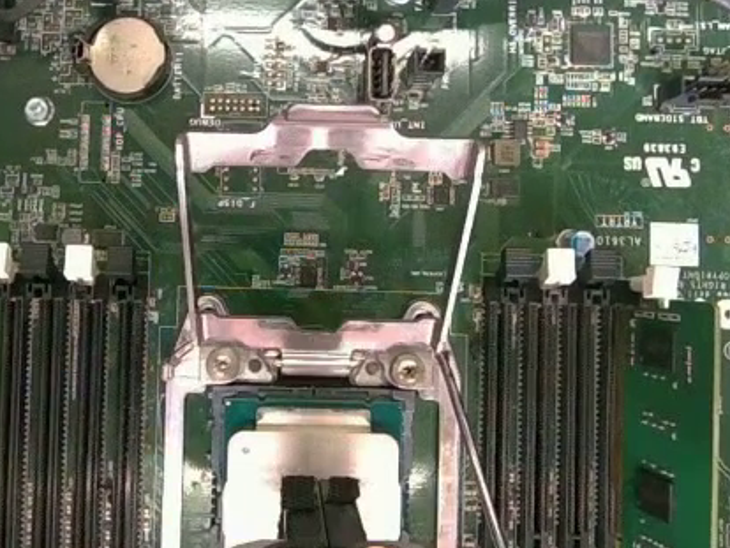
- the cpu cover seen at (251, 140) depth estimate: 13 cm.
- the point at (205, 125) distance to camera: 18 cm.
- more distant: the point at (171, 185) or the point at (422, 157): The point at (171, 185).
- depth at the point at (325, 319): 18 cm.
- depth reading for the point at (633, 547): 18 cm.
- the point at (238, 425) distance to camera: 17 cm.
